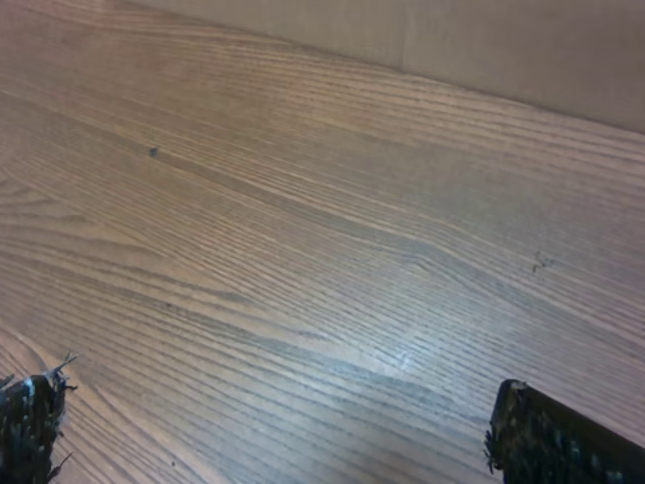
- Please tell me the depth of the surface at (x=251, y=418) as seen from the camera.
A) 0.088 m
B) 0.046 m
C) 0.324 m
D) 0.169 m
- C)
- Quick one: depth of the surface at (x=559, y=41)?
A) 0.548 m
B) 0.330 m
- B)
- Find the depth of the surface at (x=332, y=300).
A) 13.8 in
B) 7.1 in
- A)
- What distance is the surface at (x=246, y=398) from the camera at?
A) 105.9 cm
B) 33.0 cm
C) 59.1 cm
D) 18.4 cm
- B)
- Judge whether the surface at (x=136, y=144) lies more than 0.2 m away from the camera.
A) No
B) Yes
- B)
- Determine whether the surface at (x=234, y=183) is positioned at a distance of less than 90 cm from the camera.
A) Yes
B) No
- A)
